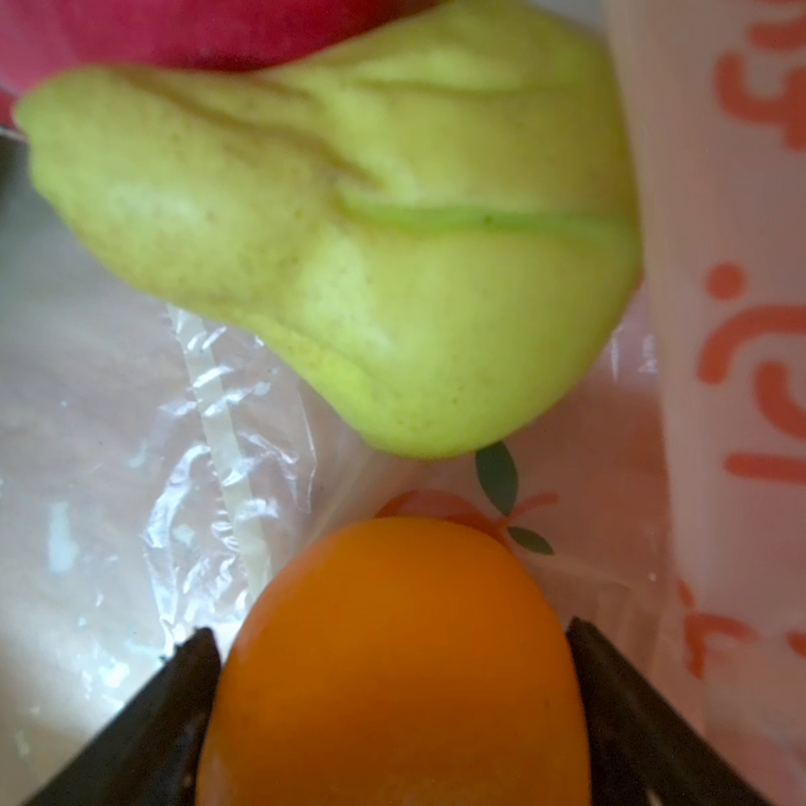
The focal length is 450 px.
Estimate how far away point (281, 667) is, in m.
0.072
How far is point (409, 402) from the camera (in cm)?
7.1
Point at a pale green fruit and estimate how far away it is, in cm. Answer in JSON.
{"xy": [376, 203], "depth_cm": 5.7}
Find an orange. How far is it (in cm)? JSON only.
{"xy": [398, 690], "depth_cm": 6.8}
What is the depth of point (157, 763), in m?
0.068
